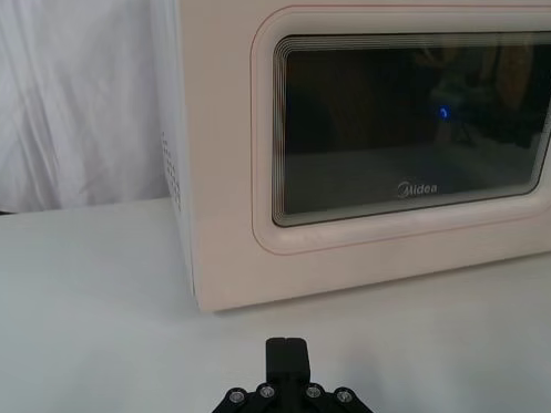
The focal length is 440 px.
Query: Which sits further from the lens, pixel (x=151, y=58) or pixel (x=277, y=26)?
Result: pixel (x=151, y=58)
Query: Is pixel (x=145, y=99) nearer to the camera than pixel (x=465, y=55), or the other way round?
Result: pixel (x=465, y=55)
Query: From where this photo was taken, how far away is pixel (x=376, y=391)? Give it in inches. Just the number.
Result: 10
Query: Tell me how far it is between pixel (x=151, y=58) and pixel (x=179, y=326). Give it in inches. Just the number.
Result: 14
Query: What's farther from the viewpoint: pixel (x=179, y=326) or pixel (x=155, y=196)?
Result: pixel (x=155, y=196)
Query: Estimate the distance that separates pixel (x=376, y=391) and pixel (x=465, y=55). Give it in inches. Just the number.
Result: 9
